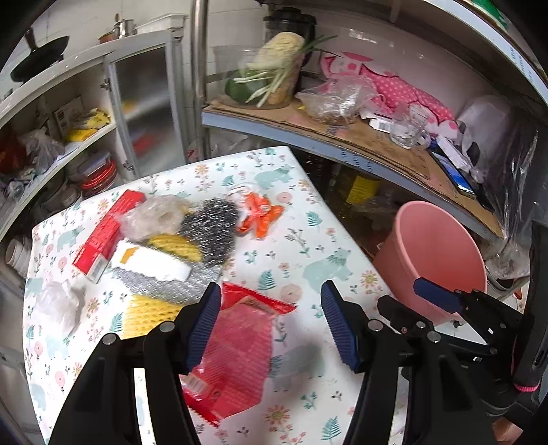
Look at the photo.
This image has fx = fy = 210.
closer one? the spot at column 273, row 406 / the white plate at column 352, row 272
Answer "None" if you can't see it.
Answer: None
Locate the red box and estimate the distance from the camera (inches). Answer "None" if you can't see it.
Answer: column 108, row 233, 7.9 inches
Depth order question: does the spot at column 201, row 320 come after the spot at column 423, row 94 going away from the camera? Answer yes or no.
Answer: No
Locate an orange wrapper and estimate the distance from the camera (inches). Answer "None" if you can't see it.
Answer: column 260, row 216, 9.0 inches
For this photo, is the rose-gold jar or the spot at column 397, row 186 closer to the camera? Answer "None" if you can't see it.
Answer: None
